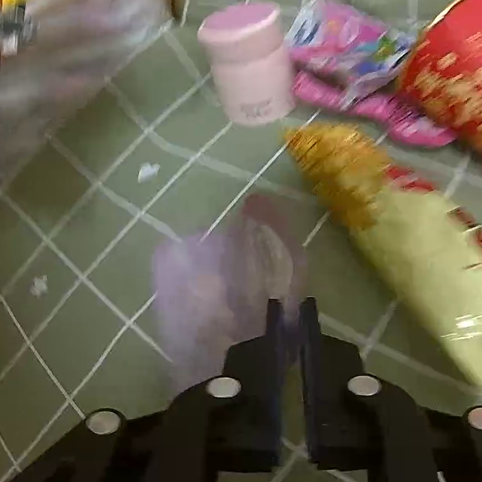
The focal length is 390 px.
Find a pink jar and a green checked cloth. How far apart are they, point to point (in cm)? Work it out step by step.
Pink jar: at (250, 63), depth ≈ 20.1 cm
Green checked cloth: at (68, 233), depth ≈ 20.3 cm
Difference in the image plane ≈ 14.5 cm
Depth difference = 20.3 - 20.1 = 0.2 cm
Distance = sqrt(difference in the image plane^2 + depth difference^2) = sqrt(14.5^2 + 0.2^2) = 14.5 cm
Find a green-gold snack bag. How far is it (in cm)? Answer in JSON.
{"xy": [444, 270], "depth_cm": 11.9}
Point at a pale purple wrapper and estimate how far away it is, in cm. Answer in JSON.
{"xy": [212, 283], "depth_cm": 16.1}
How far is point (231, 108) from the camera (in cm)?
22.9
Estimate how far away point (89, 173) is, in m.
0.222
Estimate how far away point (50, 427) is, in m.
0.128
